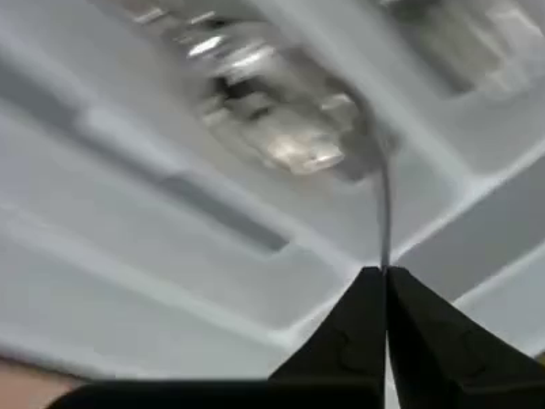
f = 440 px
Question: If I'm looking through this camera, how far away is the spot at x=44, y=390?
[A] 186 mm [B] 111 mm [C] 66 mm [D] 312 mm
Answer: [D]

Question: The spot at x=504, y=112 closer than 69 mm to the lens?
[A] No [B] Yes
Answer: [A]

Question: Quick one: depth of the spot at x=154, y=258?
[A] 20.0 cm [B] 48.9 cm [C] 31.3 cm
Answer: [A]

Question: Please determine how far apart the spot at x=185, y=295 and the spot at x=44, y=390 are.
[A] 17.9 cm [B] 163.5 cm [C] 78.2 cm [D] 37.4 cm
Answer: [A]

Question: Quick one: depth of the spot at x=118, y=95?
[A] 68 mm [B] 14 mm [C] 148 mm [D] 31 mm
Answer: [C]

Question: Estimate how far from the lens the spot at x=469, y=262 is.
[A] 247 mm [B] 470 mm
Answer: [A]

